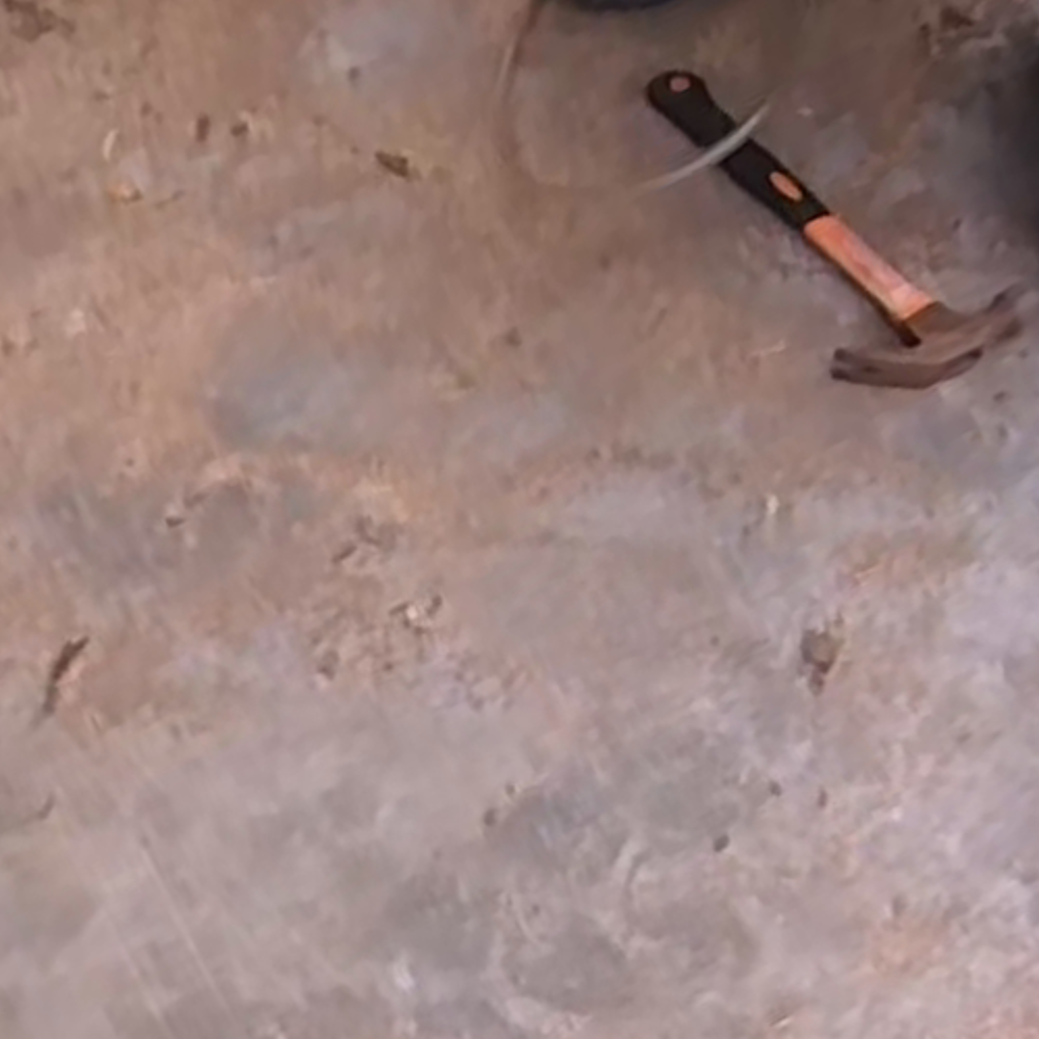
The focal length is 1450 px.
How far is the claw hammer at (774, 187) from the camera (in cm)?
100.4
